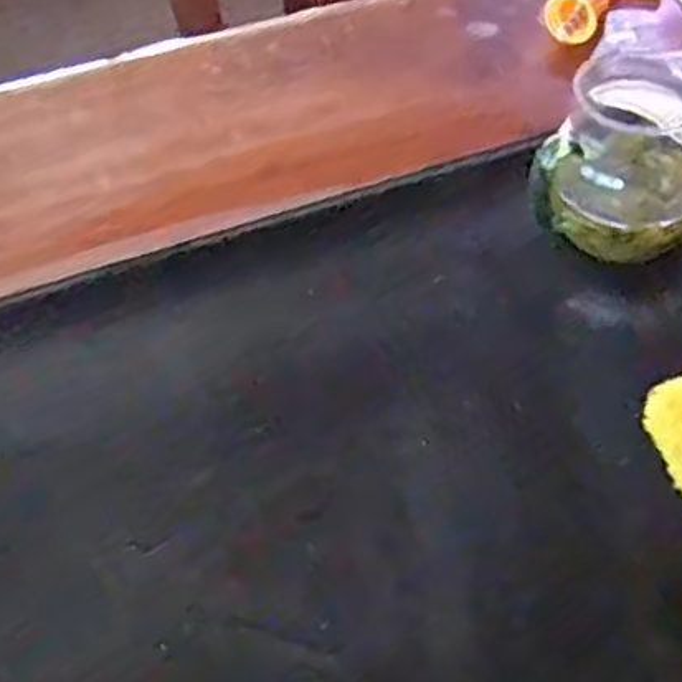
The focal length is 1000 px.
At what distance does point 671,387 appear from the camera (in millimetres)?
405

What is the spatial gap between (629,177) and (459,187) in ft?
0.308

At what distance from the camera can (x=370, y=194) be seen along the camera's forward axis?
0.559 m

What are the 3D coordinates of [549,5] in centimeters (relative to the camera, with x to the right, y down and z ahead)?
(14.6, -23.6, 67.4)

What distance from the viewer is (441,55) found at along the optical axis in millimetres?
680

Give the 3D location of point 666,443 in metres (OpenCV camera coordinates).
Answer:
(0.132, 0.042, 0.404)

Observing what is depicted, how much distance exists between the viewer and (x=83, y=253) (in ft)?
1.937

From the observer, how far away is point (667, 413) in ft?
1.313

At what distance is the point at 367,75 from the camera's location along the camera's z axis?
69.5 centimetres

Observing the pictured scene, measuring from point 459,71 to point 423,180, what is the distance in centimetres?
16.9

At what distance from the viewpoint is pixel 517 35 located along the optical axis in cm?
68.8

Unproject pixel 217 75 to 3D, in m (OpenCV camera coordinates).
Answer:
(-0.089, -0.190, 0.707)

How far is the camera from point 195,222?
587 mm

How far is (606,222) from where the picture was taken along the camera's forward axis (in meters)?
0.537
